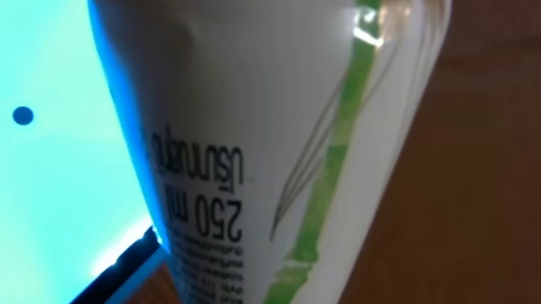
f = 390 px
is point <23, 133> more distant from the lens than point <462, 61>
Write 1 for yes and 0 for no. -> 0
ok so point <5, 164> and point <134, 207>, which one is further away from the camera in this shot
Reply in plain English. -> For point <5, 164> versus point <134, 207>, the deeper object is point <134, 207>.
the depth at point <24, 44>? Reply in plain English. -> Relative to the camera, point <24, 44> sits at a depth of 3.0 inches.
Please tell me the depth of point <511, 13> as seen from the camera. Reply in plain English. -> Seen from the camera, point <511, 13> lies at a depth of 5.9 inches.
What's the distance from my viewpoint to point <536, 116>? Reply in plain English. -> The distance from the camera to point <536, 116> is 6.5 inches.
